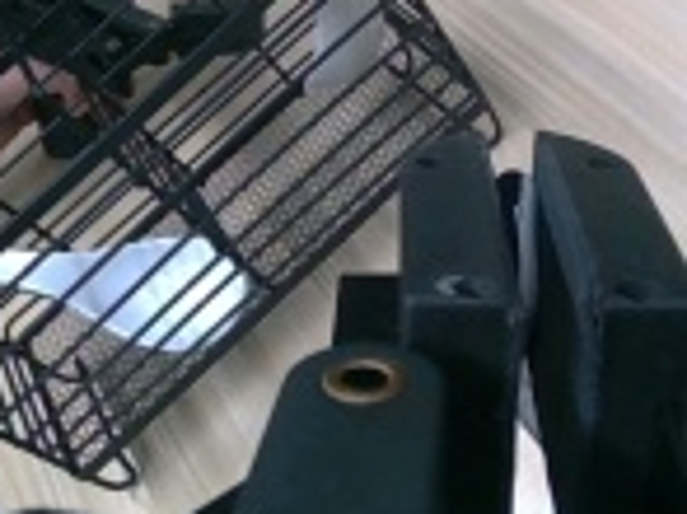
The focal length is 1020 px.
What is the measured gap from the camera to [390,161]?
0.41 meters

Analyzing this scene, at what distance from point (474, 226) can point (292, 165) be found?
357mm

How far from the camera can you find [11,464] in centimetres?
44.5

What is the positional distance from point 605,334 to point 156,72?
1.453 ft

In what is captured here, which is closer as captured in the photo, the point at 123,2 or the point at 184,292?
the point at 184,292

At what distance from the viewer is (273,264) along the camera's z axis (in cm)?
42.2

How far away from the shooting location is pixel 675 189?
34.5 cm

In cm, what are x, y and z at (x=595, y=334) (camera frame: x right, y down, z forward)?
(1.9, 0.6, 7.5)

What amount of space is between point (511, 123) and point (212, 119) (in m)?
0.16

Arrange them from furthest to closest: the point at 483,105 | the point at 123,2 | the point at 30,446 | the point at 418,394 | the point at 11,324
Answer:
the point at 11,324
the point at 123,2
the point at 30,446
the point at 483,105
the point at 418,394

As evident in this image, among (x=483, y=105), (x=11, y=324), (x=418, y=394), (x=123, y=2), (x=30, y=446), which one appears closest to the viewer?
(x=418, y=394)

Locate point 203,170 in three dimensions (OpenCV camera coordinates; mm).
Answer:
(-57, -36, 424)

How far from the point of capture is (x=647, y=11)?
38.4cm

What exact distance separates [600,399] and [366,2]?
0.30 m

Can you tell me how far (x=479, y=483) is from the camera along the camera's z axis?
8.0 cm

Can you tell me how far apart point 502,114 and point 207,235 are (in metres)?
0.13

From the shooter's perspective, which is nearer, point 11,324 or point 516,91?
point 516,91

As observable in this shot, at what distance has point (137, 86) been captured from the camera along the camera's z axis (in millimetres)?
487

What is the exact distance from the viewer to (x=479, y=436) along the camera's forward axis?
0.08 m

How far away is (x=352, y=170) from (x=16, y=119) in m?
0.17

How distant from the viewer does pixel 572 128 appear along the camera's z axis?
0.38 m

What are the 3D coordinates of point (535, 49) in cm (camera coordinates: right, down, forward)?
(7.8, -8.5, 40.4)
